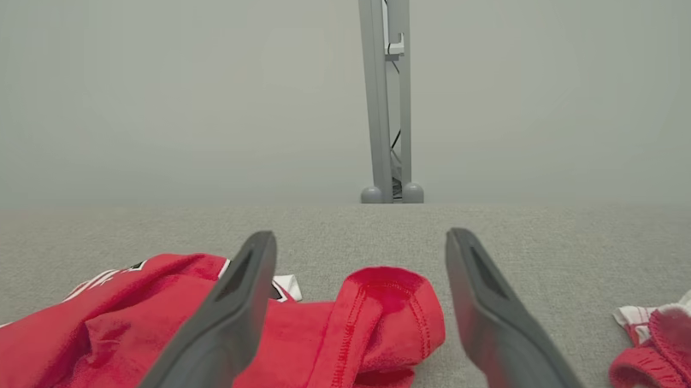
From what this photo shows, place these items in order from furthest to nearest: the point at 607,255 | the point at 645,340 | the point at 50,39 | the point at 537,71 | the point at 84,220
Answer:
the point at 50,39
the point at 537,71
the point at 84,220
the point at 607,255
the point at 645,340

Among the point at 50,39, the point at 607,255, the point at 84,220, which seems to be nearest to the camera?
the point at 607,255

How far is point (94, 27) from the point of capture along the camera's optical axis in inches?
27.87

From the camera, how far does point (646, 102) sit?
25.52 inches

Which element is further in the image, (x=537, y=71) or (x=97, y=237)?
(x=537, y=71)

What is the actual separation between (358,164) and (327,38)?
0.221 meters

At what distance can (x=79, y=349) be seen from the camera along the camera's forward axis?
247 millimetres

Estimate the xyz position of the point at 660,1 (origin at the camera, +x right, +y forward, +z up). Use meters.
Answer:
(0.447, 0.581, 0.274)

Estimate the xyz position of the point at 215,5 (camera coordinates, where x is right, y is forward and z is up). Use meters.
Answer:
(-0.204, 0.669, 0.294)

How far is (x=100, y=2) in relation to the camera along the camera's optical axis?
2.254 ft

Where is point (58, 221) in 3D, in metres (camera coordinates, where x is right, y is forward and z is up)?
(-0.352, 0.521, -0.034)

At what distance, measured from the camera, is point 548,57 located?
643 mm

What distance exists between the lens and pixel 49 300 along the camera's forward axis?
36.1cm

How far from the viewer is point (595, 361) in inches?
10.15

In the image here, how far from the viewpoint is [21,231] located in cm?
50.2

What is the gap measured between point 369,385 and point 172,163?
0.690 m

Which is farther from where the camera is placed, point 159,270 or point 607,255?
point 607,255

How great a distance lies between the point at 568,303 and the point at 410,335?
0.488 feet

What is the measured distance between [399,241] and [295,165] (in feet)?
1.384

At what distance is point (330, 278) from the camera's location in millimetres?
352

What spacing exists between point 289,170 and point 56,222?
14.91 inches

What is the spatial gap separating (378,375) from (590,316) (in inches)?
6.41

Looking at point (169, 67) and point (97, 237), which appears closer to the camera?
point (97, 237)
